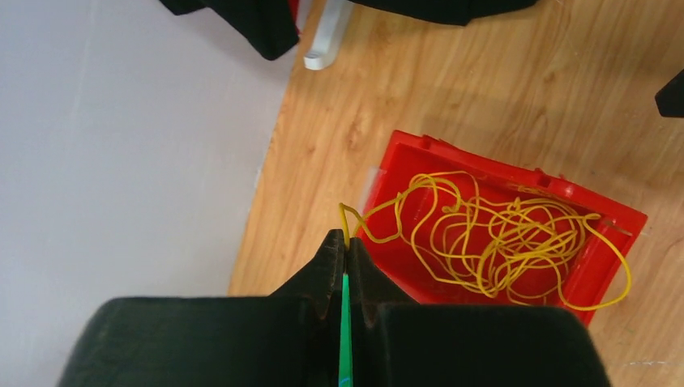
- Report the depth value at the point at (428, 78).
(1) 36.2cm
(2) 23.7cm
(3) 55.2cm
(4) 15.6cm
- 1
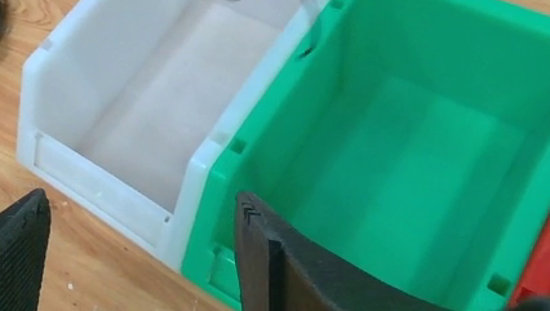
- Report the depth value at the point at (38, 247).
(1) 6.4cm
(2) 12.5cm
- 2
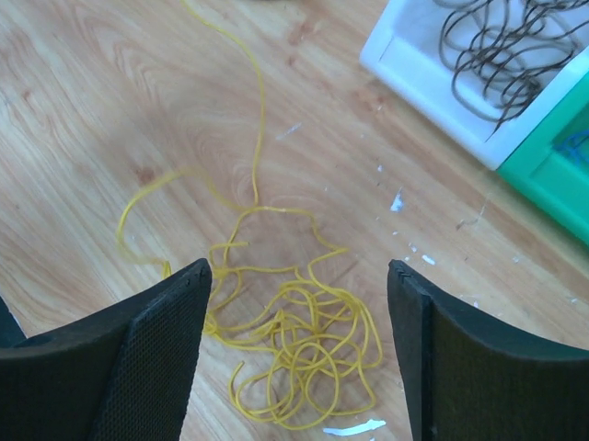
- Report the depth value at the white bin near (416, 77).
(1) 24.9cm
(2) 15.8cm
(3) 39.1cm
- 1
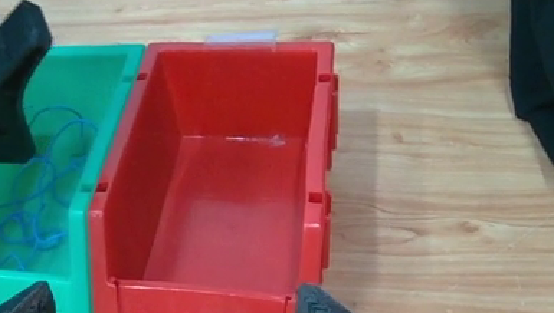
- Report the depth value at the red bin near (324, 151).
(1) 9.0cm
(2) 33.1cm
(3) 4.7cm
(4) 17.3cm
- 2
